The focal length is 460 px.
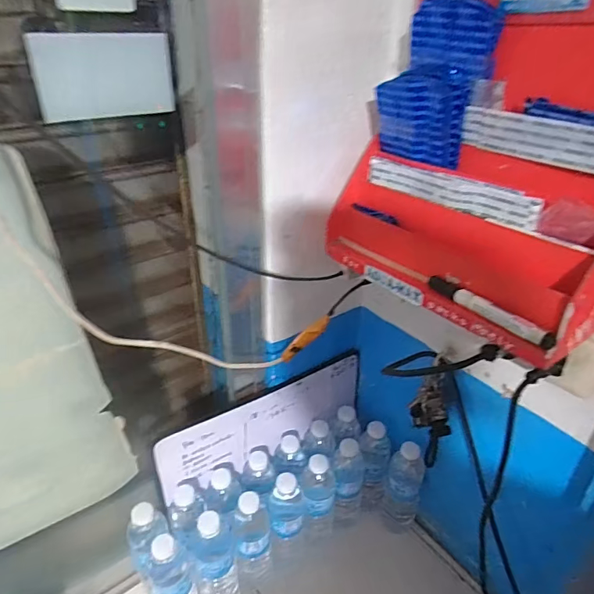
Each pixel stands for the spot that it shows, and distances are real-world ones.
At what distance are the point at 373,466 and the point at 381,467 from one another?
1.4 centimetres

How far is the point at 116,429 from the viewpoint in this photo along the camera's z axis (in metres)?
0.627

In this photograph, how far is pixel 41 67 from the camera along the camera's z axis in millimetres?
404

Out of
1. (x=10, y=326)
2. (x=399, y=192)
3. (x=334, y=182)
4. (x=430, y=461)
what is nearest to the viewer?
(x=10, y=326)

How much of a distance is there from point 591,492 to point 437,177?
0.415m

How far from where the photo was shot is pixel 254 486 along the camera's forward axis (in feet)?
2.451

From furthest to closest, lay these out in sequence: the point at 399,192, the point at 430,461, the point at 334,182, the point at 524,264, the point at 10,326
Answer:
the point at 430,461 > the point at 334,182 > the point at 399,192 > the point at 10,326 > the point at 524,264

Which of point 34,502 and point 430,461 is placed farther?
point 430,461

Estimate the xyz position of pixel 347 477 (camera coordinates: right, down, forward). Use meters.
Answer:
(0.087, 0.309, 0.782)

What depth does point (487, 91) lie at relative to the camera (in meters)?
0.495

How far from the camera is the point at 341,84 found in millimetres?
583

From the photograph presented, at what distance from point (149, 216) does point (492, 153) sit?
0.545 meters

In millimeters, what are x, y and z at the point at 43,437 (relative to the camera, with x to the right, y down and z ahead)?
(-313, 173, 563)

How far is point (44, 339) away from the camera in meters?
0.516

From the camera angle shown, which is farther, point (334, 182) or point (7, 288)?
point (334, 182)

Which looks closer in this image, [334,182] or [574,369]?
[574,369]

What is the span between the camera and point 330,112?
59.3 cm

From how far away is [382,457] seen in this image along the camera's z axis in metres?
0.826

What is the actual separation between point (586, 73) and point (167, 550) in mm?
755

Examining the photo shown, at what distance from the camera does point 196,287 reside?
0.911 meters

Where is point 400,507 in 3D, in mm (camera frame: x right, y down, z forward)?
(191, 388, 838)

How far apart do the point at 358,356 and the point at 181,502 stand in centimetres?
39.5

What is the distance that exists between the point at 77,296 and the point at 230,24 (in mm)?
514
